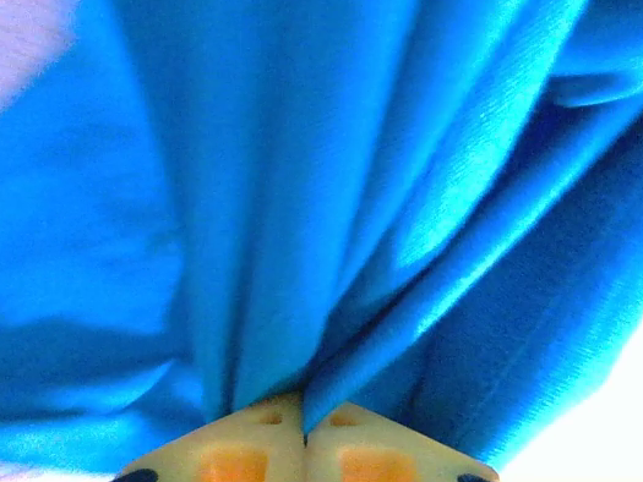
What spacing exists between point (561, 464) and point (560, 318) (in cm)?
18.2

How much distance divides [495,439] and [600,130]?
0.177 ft

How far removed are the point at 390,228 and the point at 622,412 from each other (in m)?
0.229

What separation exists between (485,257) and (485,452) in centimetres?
3.4

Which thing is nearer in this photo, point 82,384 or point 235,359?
point 235,359

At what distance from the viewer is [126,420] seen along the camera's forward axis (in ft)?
0.405

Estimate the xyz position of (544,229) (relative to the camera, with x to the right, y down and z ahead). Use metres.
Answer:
(0.039, -0.002, 0.086)

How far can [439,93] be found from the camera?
0.225 ft

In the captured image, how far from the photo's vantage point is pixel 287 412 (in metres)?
0.080

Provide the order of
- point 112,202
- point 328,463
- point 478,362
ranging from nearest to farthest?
point 328,463 → point 478,362 → point 112,202

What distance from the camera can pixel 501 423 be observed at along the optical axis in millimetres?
83

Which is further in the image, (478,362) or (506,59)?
(478,362)

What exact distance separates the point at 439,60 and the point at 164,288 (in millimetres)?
82

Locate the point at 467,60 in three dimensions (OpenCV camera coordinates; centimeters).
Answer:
(2.0, -2.5, 6.7)

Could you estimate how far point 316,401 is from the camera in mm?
80

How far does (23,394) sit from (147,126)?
0.248ft

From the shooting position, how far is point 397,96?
71 mm

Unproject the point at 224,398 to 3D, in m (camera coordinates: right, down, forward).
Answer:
(-0.019, 0.031, 0.094)

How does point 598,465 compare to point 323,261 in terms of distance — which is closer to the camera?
point 323,261

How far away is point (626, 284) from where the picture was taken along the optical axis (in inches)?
3.01

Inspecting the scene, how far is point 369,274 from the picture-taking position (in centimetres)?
8.0

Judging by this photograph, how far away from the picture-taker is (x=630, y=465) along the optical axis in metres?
0.232

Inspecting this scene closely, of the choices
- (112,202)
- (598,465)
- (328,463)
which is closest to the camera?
(328,463)
